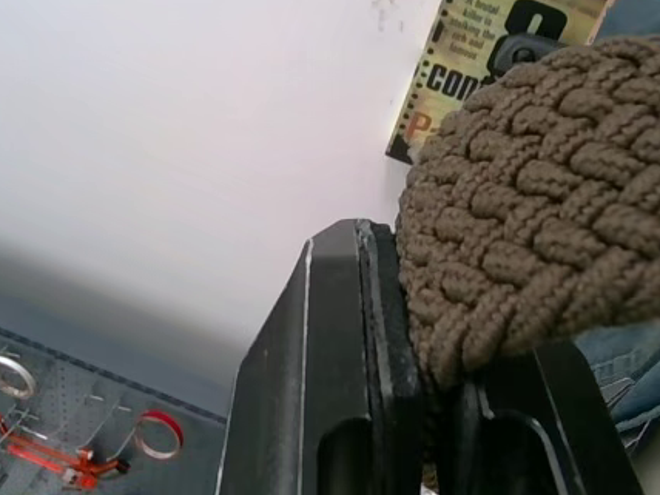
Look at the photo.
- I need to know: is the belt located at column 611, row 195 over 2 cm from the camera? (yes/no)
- yes
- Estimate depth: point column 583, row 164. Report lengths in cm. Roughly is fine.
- approx. 6 cm
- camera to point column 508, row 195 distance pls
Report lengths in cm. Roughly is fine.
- approx. 6 cm
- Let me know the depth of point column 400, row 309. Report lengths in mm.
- approx. 68 mm
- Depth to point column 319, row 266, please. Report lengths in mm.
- approx. 72 mm
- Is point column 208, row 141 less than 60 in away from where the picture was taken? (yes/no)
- yes
